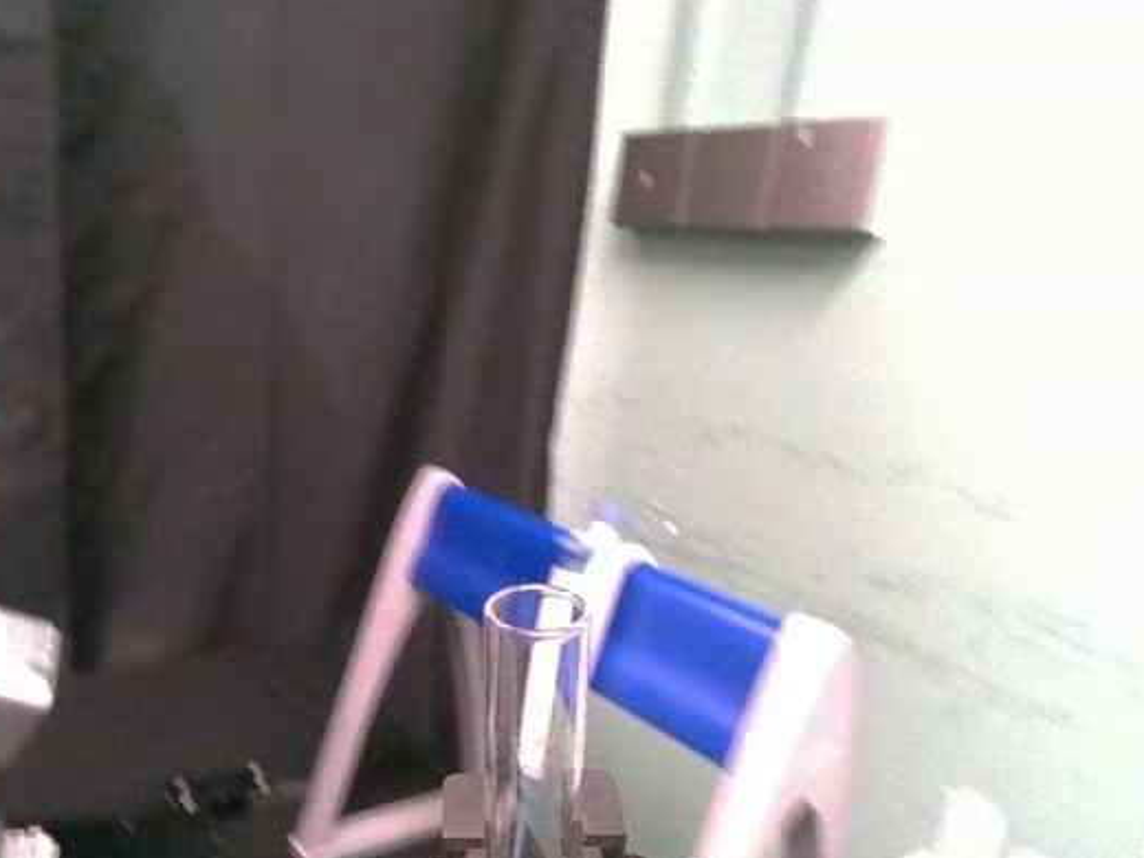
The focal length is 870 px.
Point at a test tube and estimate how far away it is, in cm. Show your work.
Position in the image: (540, 775)
Edge pixels: (488, 780), (578, 779)
Span in the image = sqrt((578 - 488)^2 + (780 - 779)^2) = 90 px
Actual span ≈ 1.4 cm
Distance from the camera = focal length * actual span / span in the image = 870 * 1.4 / 90 = 13.5 cm
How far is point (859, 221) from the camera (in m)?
0.67
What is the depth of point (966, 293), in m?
0.65
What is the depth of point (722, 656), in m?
0.38
